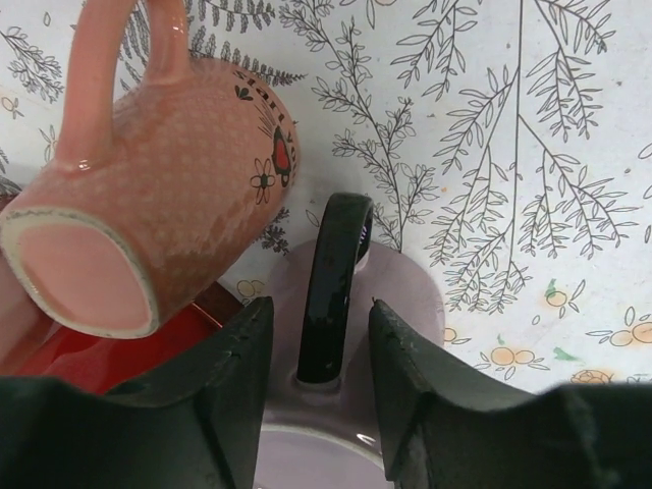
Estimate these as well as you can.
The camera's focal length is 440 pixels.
Relative to the camera, is the surface at 80,45 farther off than the surface at 42,145? Reply YES or NO. Answer: NO
Okay, the surface at 172,292 versus the surface at 484,30: which one's closer to the camera? Reply in plain English. Answer: The nearer one is the surface at 172,292.
how far away is the surface at 198,194 from the camera in this shot
Reply in plain English. Answer: Its depth is about 12.0 cm.
i need the depth for the surface at 438,41
Reply in plain English. Answer: Depth: 14.1 cm.
Give me the depth of the surface at 276,160. Reply in plain English. Answer: 15.3 cm or so.
